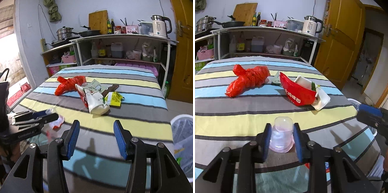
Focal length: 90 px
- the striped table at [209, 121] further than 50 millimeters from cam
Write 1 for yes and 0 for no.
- 1
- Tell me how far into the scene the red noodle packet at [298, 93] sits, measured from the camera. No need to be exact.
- 179 millimeters.
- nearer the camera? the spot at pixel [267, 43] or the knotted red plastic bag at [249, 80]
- The knotted red plastic bag at [249, 80].
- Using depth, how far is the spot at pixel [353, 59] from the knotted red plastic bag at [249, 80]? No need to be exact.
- 1633 millimeters.
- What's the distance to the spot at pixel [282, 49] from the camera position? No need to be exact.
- 1103 millimeters.
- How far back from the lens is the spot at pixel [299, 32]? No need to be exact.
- 720 millimeters.
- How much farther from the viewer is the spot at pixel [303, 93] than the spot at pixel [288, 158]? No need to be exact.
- 65 millimeters.
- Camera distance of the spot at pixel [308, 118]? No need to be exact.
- 181 millimeters.
